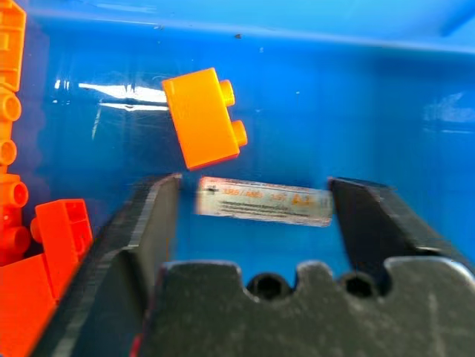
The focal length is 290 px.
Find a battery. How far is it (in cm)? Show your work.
Location: (265, 201)
Edge pixels: (261, 221), (266, 183)
Size in pixels = √((266 − 261)² + (221 − 183)²) = 38 px
Physical size ≈ 1.4 cm
Depth = focal length × physical size ÷ size in pixels = 290 × 1.4 ÷ 38 = 10.7 cm
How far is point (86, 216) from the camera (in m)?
0.106
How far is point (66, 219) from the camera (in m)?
0.097
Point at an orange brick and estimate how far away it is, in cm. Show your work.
Location: (205, 118)
Edge pixels: (192, 72), (219, 161)
Size in pixels = √((219 − 192)² + (161 − 72)²) = 93 px
Physical size ≈ 3.1 cm
Depth = focal length × physical size ÷ size in pixels = 290 × 3.1 ÷ 93 = 9.7 cm
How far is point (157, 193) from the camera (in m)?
0.085
